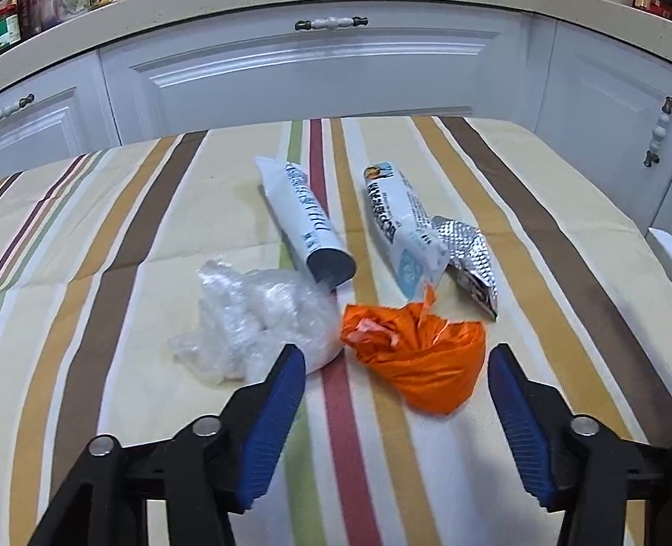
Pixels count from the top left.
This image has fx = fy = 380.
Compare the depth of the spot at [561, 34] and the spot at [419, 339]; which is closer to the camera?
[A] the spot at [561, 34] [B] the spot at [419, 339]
[B]
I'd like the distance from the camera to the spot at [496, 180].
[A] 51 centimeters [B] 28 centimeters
[B]
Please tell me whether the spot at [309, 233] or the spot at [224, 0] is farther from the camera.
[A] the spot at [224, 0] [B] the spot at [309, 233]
[A]
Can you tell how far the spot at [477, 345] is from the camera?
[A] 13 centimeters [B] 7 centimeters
[A]
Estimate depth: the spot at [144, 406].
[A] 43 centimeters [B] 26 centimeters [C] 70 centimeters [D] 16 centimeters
[D]
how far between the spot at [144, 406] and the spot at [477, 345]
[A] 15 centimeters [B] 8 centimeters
[A]
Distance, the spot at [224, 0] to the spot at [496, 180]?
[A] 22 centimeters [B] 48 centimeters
[B]
